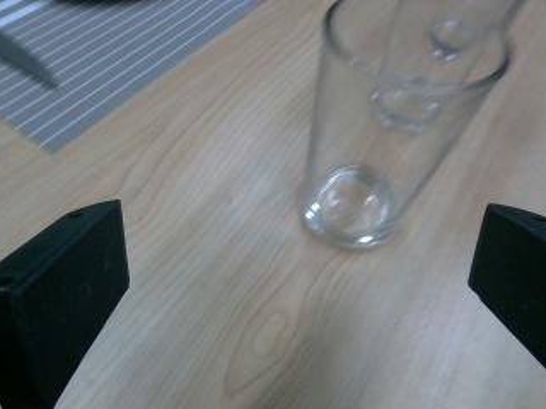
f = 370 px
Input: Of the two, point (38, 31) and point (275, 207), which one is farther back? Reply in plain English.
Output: Looking at point (38, 31) and point (275, 207), the one further back is point (38, 31).
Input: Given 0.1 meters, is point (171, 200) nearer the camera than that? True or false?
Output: False.
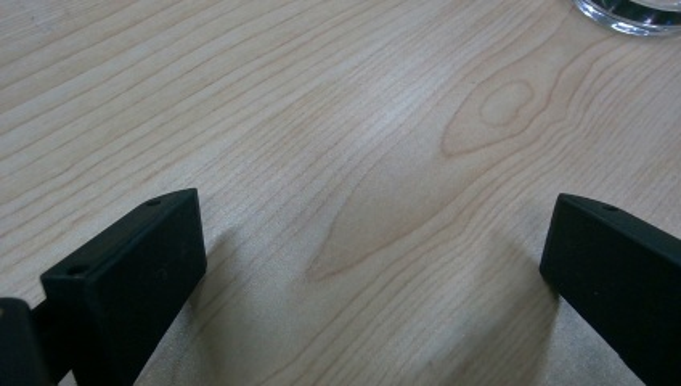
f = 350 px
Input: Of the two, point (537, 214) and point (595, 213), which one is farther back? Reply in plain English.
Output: Looking at point (537, 214) and point (595, 213), the one further back is point (537, 214).
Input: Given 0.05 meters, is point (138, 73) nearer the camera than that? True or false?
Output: False.
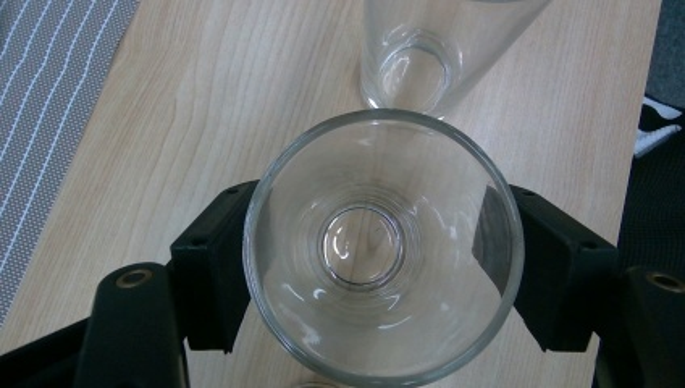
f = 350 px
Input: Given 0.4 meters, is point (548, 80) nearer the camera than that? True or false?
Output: True.
